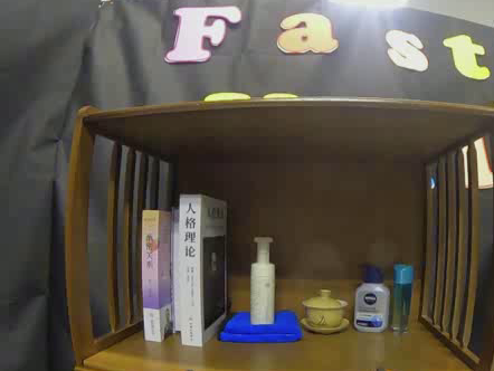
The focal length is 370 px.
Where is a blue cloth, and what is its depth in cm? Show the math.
Position in the image: (238, 332)
Edge pixels: (224, 326), (300, 326)
Apparent size = 300 − 224 = 76 px
Physical size ≈ 12.4 cm
Depth = focal length × physical size / apparent size = 370 × 12.4 / 76 = 60.4 cm
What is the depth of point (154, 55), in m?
1.056
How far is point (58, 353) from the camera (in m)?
0.843
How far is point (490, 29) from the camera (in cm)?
112.9
